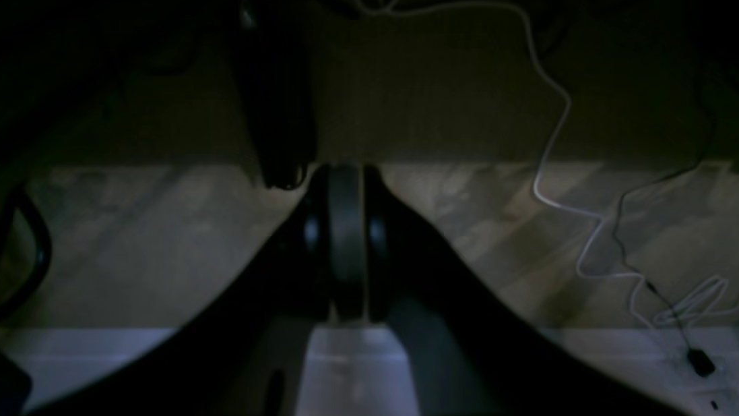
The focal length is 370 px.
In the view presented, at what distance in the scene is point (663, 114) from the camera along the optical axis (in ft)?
2.373

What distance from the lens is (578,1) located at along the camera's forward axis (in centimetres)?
58.9

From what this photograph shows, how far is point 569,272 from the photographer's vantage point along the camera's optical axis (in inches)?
38.94

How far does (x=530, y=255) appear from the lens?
94.3 centimetres

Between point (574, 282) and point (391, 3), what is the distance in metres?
0.860

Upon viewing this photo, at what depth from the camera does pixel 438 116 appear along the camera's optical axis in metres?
0.698

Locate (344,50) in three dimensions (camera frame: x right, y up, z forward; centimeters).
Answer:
(-4.2, 25.8, 61.6)

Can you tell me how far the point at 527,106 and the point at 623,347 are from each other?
90.2cm

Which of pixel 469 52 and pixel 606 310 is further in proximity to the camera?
pixel 606 310

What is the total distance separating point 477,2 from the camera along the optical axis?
1.911 feet

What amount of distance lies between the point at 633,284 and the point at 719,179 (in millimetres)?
348

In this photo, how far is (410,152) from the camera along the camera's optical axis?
0.738 m

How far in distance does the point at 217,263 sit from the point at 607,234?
99.8cm

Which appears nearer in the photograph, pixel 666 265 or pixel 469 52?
pixel 469 52

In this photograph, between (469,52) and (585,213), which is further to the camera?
(585,213)

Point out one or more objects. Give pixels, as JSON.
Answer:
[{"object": "thin white cable", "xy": [548, 146]}]

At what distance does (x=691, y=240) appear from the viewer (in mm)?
944

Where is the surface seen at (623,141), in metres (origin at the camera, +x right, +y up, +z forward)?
(0.507, 0.131, 0.754)
